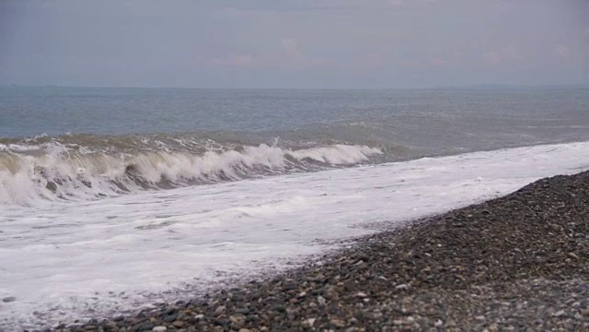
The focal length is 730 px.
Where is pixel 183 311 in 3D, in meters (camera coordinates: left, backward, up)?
(0.86, -5.62, -1.12)

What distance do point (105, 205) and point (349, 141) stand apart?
50.1 feet

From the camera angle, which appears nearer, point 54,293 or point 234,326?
point 234,326

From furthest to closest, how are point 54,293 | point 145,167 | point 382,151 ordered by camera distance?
1. point 382,151
2. point 145,167
3. point 54,293

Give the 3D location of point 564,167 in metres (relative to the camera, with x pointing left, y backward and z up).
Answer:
(-6.39, -17.17, -0.03)

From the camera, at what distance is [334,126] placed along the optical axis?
34.2 meters

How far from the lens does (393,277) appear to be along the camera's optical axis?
6.11m

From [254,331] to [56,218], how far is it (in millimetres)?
7563

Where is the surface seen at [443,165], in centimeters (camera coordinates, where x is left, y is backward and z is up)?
(-382, -1864, 1)

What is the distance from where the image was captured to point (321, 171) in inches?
785

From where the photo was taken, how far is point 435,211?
11008 mm

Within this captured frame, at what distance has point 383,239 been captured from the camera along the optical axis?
8.54 metres

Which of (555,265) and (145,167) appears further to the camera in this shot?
(145,167)

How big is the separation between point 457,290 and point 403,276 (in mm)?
488

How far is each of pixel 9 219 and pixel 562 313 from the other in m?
9.18

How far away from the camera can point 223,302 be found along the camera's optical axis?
5805 mm

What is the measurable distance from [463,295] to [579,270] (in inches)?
59.2

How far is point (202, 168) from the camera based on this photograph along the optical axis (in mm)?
19453

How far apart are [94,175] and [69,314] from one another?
11.1m

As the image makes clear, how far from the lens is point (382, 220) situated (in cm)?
1022

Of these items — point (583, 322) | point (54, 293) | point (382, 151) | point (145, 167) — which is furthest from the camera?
point (382, 151)

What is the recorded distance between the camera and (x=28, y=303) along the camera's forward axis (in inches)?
251

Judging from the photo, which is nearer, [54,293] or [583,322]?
[583,322]
